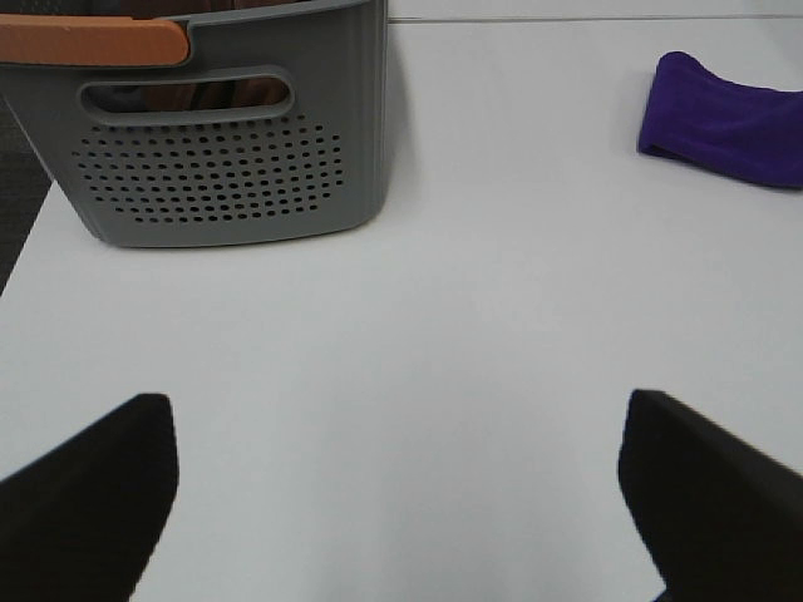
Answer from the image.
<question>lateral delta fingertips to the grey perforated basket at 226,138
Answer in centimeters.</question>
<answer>Probably 10.2 centimeters left.</answer>
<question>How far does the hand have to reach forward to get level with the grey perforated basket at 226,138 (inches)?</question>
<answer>About 11.3 inches along the axis.</answer>
